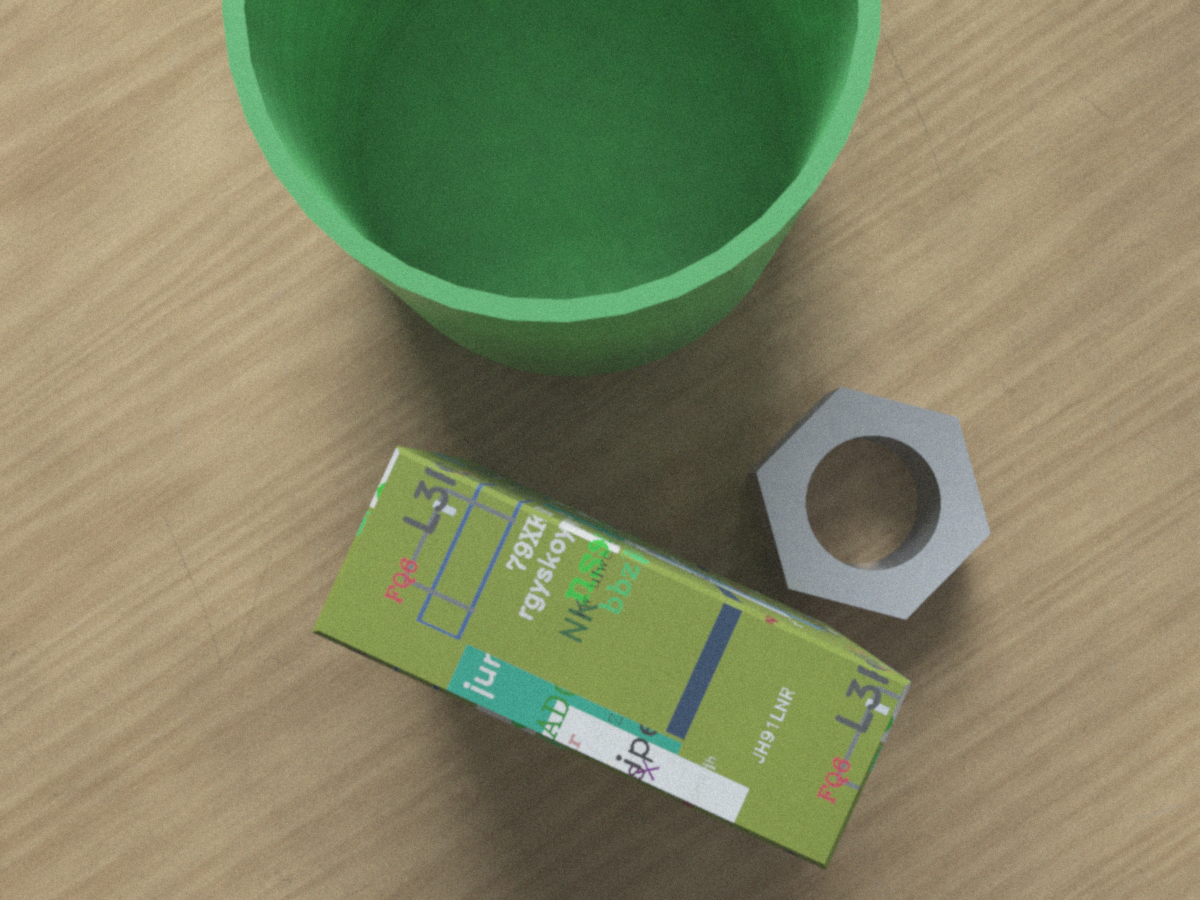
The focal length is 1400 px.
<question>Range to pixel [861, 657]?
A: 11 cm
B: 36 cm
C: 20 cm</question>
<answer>C: 20 cm</answer>
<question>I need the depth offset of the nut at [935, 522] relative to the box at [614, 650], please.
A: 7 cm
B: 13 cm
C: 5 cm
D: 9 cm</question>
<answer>A: 7 cm</answer>
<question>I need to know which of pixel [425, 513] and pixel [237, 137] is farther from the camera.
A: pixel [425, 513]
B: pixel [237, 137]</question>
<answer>B: pixel [237, 137]</answer>
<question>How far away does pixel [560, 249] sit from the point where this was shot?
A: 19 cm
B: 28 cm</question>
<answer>B: 28 cm</answer>
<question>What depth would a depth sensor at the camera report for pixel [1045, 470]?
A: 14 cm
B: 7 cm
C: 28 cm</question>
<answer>C: 28 cm</answer>
